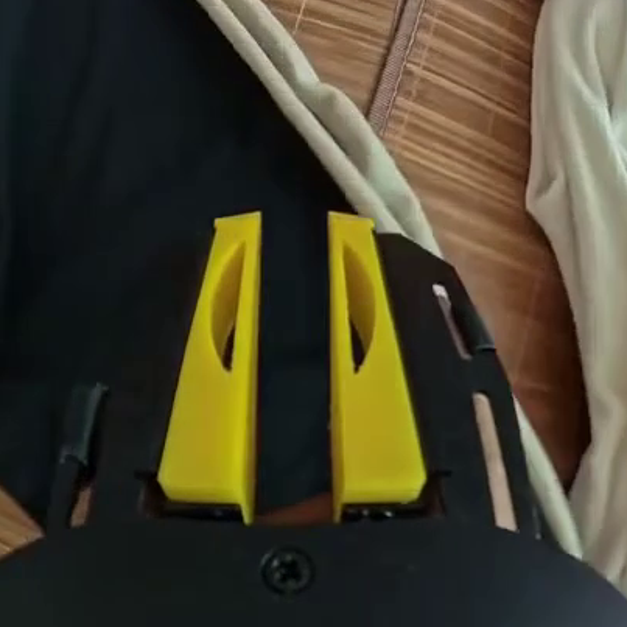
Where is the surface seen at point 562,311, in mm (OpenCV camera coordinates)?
(187, 4, 299)

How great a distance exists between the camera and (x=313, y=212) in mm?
253

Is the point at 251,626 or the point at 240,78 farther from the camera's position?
the point at 240,78

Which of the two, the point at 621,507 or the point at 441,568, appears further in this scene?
the point at 621,507

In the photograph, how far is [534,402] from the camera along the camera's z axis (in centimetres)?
29.4

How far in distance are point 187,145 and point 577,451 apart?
36.3 cm

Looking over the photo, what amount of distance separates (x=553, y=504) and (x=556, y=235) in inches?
7.06

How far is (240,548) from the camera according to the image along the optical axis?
0.053 m

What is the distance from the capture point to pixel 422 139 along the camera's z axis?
28.4 centimetres

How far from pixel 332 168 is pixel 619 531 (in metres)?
0.317

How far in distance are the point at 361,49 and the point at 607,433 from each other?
0.324 meters

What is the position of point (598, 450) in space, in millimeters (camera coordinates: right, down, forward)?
(192, 99, 256)

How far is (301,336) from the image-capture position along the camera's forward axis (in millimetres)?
252

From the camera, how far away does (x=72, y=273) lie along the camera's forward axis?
24.7 centimetres

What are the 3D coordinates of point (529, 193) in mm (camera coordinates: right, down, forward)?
(160, -84, 289)

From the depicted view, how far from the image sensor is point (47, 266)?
0.245 metres

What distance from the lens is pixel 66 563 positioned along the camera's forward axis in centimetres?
4.9

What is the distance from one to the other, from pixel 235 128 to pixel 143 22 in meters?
0.114

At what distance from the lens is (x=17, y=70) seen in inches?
9.46

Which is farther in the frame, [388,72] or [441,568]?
[388,72]

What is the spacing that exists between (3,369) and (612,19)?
1.662 feet
